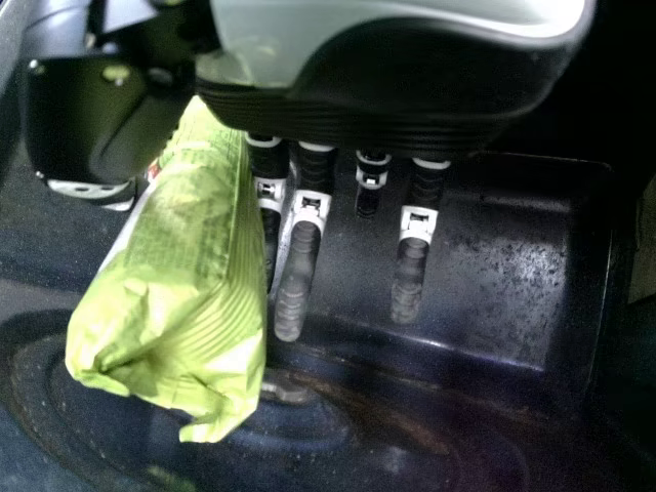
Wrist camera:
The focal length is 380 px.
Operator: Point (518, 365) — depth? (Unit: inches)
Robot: 10.4 inches
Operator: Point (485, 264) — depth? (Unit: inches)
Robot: 11.6 inches
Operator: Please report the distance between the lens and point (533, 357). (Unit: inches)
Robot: 10.2 inches
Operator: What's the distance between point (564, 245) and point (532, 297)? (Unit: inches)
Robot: 1.9 inches
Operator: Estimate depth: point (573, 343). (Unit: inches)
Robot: 9.3 inches
